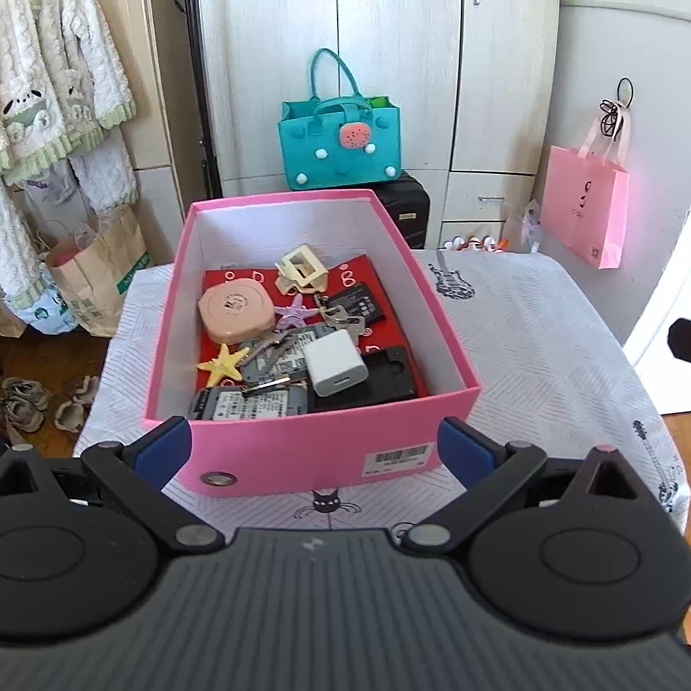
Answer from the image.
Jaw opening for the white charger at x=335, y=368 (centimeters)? 4.3 cm
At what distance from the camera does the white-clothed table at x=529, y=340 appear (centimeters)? 40.1 cm
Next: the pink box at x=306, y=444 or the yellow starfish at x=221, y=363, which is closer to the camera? the pink box
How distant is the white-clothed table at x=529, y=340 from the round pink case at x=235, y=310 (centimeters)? 32.4 cm
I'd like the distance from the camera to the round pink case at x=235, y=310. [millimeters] 394 mm
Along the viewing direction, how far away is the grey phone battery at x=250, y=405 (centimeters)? 32.6 cm
